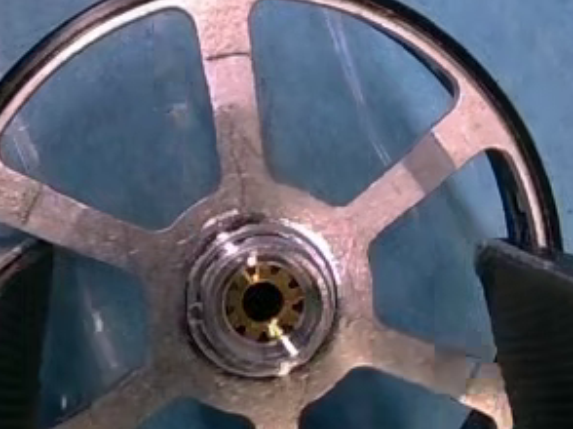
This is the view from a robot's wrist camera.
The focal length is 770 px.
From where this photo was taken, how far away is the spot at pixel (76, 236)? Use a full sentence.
The spot at pixel (76, 236) sits 3.8in from the camera.

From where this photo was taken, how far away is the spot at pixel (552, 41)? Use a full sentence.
The spot at pixel (552, 41) sits 5.9in from the camera.

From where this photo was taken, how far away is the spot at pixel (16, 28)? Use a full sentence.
The spot at pixel (16, 28) sits 4.8in from the camera.

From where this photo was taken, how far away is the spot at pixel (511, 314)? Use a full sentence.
The spot at pixel (511, 314) sits 3.7in from the camera.

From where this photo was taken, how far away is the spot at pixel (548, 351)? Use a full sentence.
The spot at pixel (548, 351) sits 3.5in from the camera.

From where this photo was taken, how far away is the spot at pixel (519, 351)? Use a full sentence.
The spot at pixel (519, 351) sits 3.7in from the camera.

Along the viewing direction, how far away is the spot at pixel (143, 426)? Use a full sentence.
The camera is separated from the spot at pixel (143, 426) by 4.4in.

